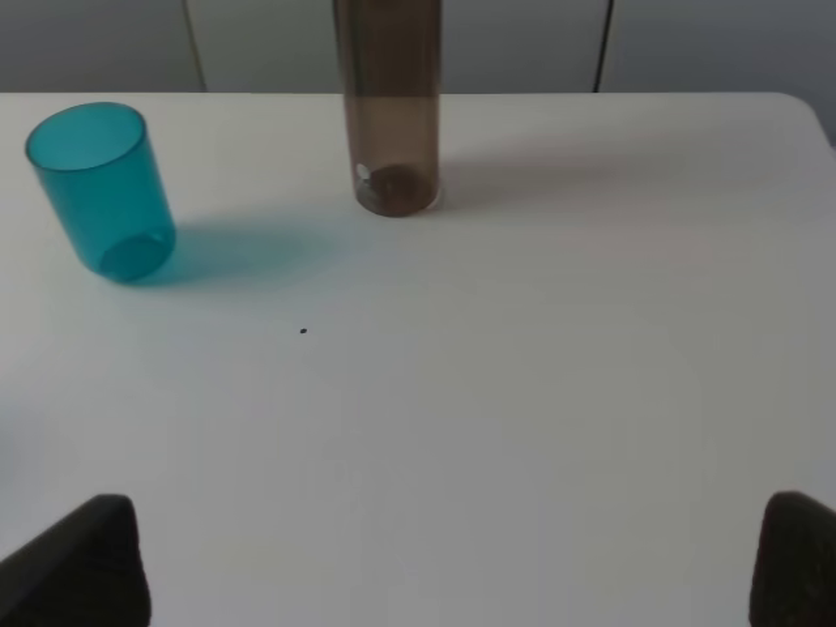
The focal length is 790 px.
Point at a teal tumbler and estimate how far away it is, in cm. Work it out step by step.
Position in the image: (101, 191)
Edge pixels: (71, 108), (152, 272)
Size in the image = sqrt((152 - 71)**2 + (272 - 108)**2) = 183 px
True size ~ 11.6 cm
Distance from the camera = focal length * true size / size in the image = 790 * 11.6 / 183 = 50.1 cm
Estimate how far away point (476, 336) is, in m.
0.495
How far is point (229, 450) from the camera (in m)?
0.442
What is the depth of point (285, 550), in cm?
40.2
